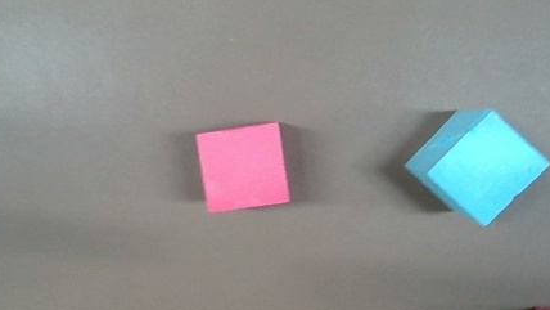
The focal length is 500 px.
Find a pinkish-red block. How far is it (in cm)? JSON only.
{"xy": [242, 158], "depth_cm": 36.4}
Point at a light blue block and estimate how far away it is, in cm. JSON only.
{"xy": [476, 164], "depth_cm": 35.1}
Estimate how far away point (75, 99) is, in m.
0.43
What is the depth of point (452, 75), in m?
0.40
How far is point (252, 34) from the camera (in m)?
0.41
